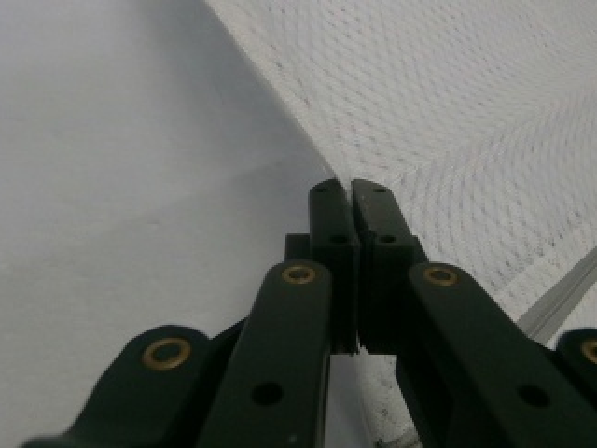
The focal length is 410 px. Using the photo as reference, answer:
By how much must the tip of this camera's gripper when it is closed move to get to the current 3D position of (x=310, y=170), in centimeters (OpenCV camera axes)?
(-0.6, -1.2, 2.0)

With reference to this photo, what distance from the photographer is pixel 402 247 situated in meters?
0.077

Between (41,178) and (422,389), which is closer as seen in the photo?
(422,389)

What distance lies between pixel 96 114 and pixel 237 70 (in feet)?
0.154

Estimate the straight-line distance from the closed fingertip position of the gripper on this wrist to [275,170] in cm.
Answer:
3.4

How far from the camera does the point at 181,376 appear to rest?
0.057 metres

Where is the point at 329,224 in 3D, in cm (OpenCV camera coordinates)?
(0.7, 0.0, 8.5)

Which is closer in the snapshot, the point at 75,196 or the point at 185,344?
the point at 185,344

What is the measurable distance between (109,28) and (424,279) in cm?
12.6

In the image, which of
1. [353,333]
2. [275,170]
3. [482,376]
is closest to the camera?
[482,376]

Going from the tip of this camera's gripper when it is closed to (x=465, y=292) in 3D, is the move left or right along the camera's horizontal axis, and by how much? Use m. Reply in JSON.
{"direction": "right", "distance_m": 0.019}

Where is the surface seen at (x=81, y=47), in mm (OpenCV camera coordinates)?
(-67, -55, 128)

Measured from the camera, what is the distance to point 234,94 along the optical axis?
0.456ft

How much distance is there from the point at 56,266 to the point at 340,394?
79 millimetres

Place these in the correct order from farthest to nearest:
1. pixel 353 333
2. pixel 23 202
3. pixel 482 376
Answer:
pixel 23 202
pixel 353 333
pixel 482 376

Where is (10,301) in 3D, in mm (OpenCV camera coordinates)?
(-70, 19, 101)

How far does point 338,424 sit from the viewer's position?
0.326 ft

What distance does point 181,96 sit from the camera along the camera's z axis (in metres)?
0.133

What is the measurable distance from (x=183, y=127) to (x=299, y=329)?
8.9 centimetres

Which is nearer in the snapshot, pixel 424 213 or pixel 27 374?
pixel 27 374

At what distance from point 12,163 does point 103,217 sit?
0.027 metres

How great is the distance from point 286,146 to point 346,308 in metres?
0.067

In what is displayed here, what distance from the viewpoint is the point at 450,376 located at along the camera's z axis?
0.058 metres

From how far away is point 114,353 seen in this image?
4.10 inches

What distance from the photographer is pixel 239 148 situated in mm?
133

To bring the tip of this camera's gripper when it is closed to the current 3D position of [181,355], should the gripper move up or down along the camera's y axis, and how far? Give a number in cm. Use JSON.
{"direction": "down", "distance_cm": 2.4}

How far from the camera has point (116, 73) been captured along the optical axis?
0.129m
